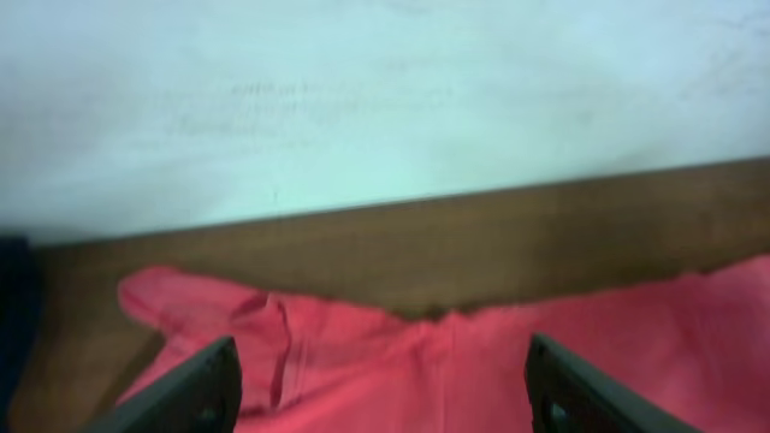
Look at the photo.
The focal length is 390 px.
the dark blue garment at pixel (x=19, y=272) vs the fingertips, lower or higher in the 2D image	higher
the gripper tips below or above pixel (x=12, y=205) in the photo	below
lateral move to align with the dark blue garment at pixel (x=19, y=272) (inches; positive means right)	-10.3
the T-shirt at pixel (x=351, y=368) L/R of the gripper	left
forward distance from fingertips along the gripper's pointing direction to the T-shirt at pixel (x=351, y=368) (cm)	13.8
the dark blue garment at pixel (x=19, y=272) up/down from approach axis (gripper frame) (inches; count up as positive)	-3.3
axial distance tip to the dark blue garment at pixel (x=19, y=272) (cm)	15.9
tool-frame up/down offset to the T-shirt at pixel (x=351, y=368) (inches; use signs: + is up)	-6.1
